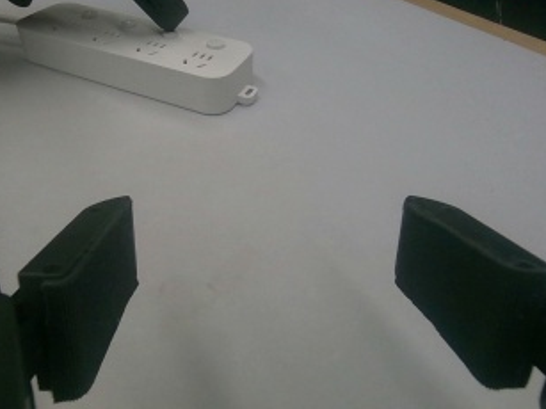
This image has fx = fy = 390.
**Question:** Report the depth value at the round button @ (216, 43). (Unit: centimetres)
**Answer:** 30.6 centimeters

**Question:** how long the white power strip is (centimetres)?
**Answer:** 20.0 centimeters

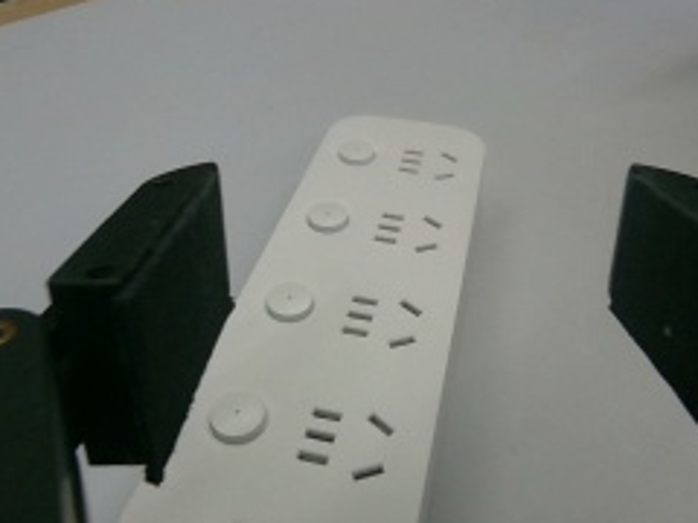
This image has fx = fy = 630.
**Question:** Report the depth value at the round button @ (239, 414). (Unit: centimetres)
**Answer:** 17.0 centimeters

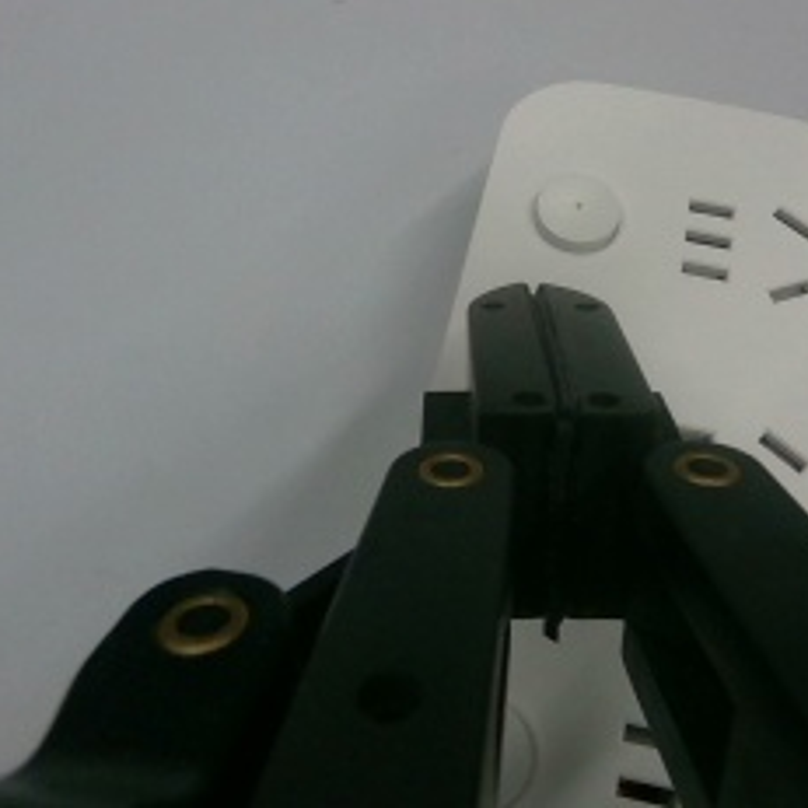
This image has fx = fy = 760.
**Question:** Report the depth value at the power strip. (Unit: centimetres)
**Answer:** 13.6 centimeters

